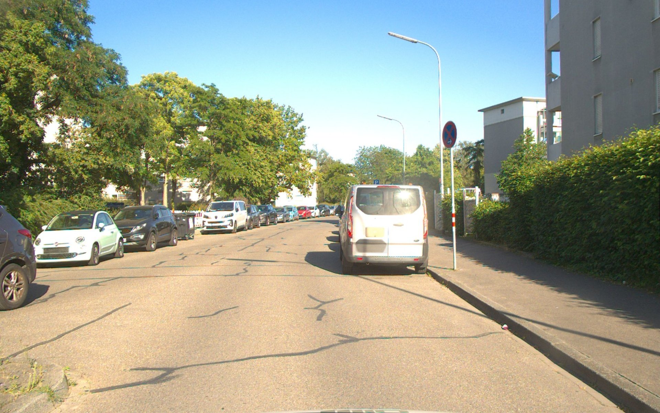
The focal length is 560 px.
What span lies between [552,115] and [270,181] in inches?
2122

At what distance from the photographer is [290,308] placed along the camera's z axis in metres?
8.38

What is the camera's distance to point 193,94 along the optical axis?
53590 millimetres

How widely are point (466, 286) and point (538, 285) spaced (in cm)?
120

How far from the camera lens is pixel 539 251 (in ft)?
45.4

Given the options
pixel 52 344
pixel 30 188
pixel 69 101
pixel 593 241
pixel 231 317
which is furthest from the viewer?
pixel 69 101

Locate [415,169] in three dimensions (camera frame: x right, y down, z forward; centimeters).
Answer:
(727, -288, 5040)

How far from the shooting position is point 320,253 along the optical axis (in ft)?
58.7

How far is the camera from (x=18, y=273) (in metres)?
8.70

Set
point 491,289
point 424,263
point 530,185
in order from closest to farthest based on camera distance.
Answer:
1. point 491,289
2. point 424,263
3. point 530,185

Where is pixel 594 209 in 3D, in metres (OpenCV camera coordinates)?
(4.98, 0.11, 10.65)

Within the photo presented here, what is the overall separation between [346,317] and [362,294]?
2.05m

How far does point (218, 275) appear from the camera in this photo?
40.7 feet

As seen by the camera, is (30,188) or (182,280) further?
(30,188)

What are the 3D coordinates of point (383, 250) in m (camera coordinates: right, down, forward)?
(1.03, 0.98, 12.04)

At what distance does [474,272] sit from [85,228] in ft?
35.6

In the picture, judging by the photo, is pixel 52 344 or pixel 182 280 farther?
pixel 182 280

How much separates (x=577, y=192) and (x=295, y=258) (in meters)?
7.91

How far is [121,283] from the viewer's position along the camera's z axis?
1143 centimetres

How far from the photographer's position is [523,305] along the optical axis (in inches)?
314

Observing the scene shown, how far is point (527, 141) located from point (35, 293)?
254 ft

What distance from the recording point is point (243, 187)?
235 ft

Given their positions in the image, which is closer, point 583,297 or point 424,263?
point 583,297
